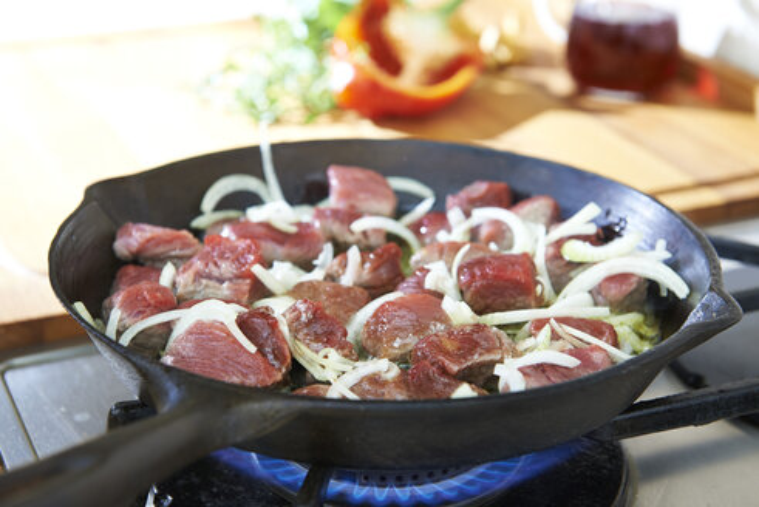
**Question:** How long would a straight line from the sliced onion at pixel (628, 268) to point (371, 226) be (meters)?
**Answer:** 0.130 metres

**Question:** From the camera, how far is point (44, 220) (meters)?
**Answer:** 0.796 metres

**Question:** Depth estimate for the sliced onion at pixel (628, 268), please. (in meters)
**Answer:** 0.649 metres

**Question:** Compare the depth of point (371, 226) and the piece of marbled meat at pixel (220, 356); which is closer to the camera?
**Answer:** the piece of marbled meat at pixel (220, 356)

